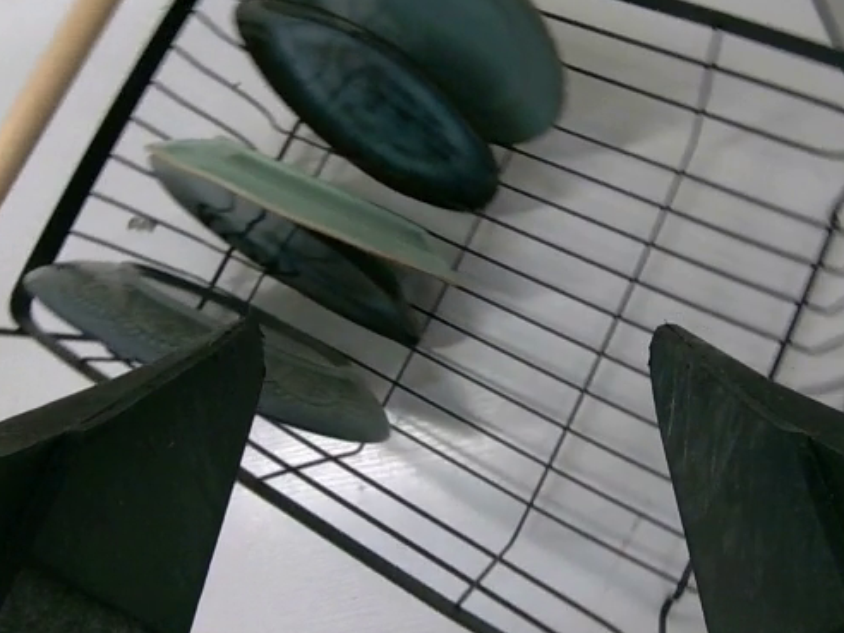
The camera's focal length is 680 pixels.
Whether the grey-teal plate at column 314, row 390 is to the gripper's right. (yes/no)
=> no
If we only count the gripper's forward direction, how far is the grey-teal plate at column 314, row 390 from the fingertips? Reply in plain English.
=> Estimated 3.6 inches.
